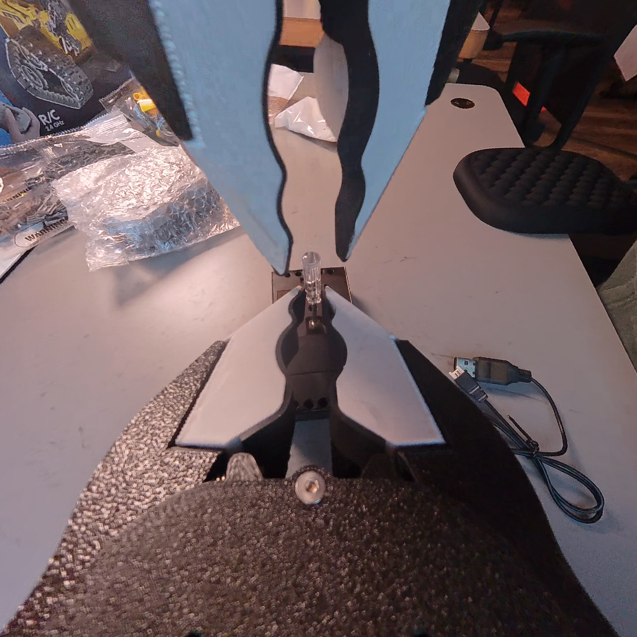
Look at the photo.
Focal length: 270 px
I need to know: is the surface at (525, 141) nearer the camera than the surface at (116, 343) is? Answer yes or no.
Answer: no
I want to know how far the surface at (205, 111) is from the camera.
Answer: Somewhere near 6.5 cm.
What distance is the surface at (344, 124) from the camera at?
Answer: The camera is 9.1 cm from the surface at (344, 124).
